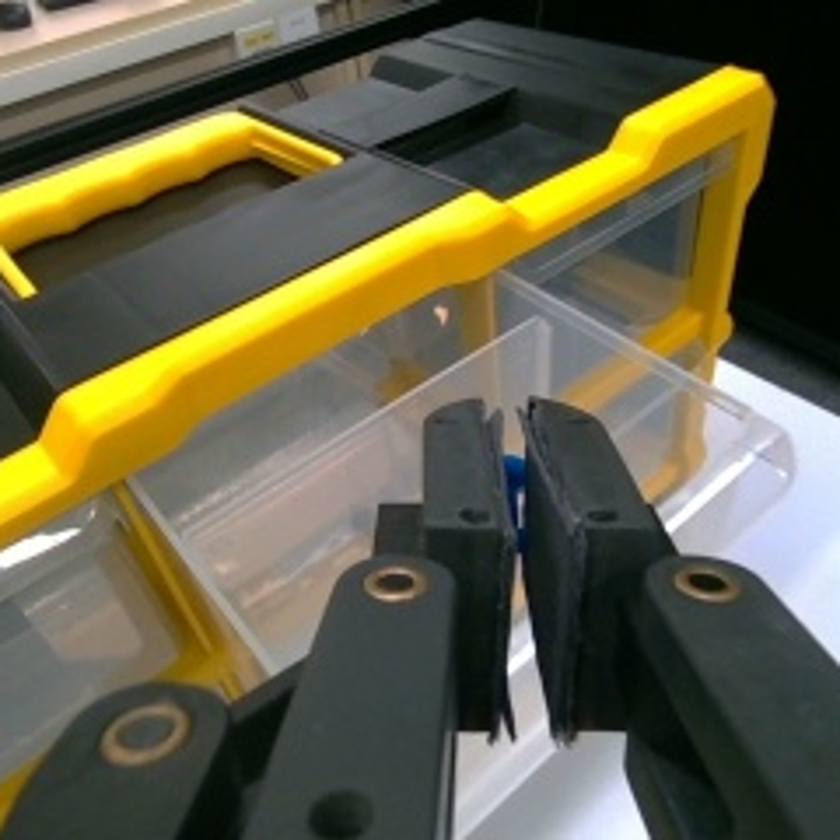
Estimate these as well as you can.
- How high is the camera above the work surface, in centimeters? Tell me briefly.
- It's 42.2 cm up.
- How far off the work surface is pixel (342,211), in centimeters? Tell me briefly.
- Its height is 30.7 cm.
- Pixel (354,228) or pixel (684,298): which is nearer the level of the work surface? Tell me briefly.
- Pixel (684,298) is lower.
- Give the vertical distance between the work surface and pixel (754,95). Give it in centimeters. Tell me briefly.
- Its height is 30.0 cm.
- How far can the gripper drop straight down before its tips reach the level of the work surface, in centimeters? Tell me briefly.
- The tips are 33.4 cm up.
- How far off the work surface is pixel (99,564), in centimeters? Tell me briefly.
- Its height is 26.5 cm.
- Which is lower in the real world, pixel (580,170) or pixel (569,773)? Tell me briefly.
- Pixel (569,773) is lower.
